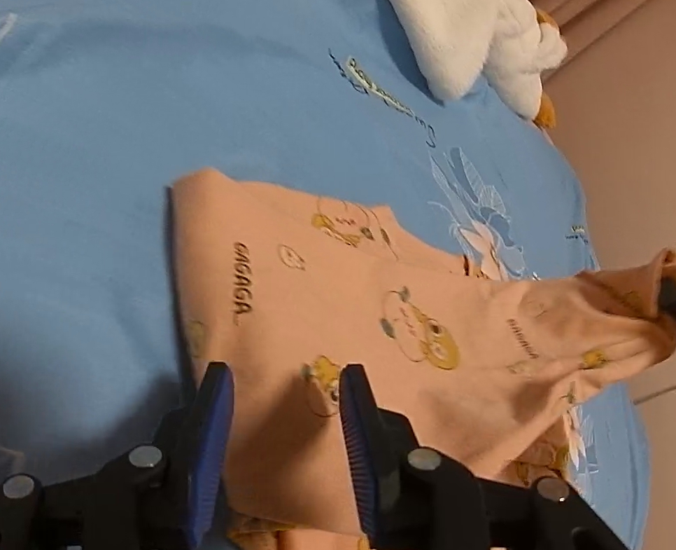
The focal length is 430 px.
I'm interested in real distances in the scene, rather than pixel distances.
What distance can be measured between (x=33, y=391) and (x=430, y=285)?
20.4cm

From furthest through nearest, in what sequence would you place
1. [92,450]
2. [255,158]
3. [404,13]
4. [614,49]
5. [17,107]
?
[614,49] → [404,13] → [255,158] → [17,107] → [92,450]

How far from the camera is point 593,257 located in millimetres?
864

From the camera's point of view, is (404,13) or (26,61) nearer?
(26,61)

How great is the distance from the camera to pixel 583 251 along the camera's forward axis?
0.75m

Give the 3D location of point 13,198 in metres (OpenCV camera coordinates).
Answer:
(-0.113, -0.027, 0.118)

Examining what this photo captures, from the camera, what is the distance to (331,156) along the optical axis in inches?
11.12

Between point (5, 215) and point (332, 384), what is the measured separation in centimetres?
13.3

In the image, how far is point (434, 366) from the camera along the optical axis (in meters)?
0.21

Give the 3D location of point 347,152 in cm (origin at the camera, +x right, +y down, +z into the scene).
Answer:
(0.8, -8.8, 30.3)

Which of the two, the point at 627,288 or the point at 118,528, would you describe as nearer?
the point at 118,528

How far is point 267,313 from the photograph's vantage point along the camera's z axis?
0.505 feet

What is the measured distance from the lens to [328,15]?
404 mm

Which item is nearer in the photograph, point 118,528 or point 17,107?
point 118,528

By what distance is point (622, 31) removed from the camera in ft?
4.08

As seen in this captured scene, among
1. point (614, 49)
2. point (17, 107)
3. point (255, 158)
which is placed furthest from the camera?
point (614, 49)

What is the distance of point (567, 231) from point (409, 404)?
27.48 inches

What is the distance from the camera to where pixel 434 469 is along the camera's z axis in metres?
0.08

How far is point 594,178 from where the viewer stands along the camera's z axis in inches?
51.70

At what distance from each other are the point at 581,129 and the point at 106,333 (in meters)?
1.70

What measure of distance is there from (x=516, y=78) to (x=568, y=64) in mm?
1165

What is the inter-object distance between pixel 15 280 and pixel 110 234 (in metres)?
0.04

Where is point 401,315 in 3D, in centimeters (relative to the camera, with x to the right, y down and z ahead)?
(3.2, 2.0, 21.4)
